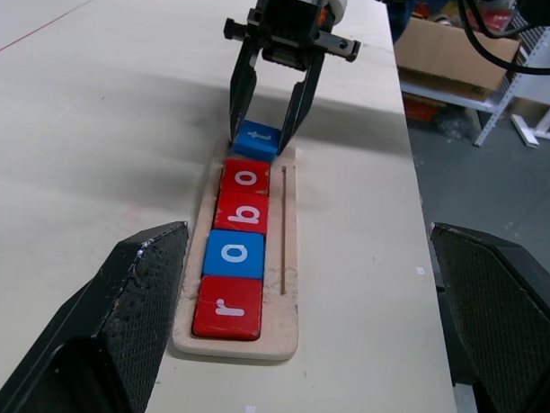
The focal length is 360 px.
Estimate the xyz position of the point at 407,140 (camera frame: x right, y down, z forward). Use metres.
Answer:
(0.122, -0.060, 0.325)

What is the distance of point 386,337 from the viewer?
0.609ft

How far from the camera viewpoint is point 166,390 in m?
0.15

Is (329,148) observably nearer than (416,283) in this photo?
No

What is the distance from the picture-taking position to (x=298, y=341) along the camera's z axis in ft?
0.58

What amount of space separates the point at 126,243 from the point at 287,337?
0.12 metres

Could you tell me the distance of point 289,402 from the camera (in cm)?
15.7

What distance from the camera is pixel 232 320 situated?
169mm

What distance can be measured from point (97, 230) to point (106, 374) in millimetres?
162

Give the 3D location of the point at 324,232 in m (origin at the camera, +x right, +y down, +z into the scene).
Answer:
(0.032, 0.017, 0.230)

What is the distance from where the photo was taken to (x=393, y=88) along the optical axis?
0.40 meters

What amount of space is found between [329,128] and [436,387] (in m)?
0.22

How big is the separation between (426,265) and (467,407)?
8.2 cm

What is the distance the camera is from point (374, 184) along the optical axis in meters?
0.27

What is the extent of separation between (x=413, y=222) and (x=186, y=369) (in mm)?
176

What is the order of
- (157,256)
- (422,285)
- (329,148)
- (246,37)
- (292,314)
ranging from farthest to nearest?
(329,148) → (246,37) → (422,285) → (292,314) → (157,256)

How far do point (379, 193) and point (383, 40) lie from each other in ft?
1.10

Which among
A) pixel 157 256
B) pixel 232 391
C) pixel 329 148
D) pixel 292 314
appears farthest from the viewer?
pixel 329 148

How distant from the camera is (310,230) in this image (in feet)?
0.75

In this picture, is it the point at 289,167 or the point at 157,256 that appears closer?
the point at 157,256

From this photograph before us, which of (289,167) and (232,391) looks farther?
(289,167)

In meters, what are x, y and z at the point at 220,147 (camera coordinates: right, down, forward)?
(-0.041, -0.044, 0.267)

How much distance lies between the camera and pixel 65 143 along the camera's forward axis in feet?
0.82
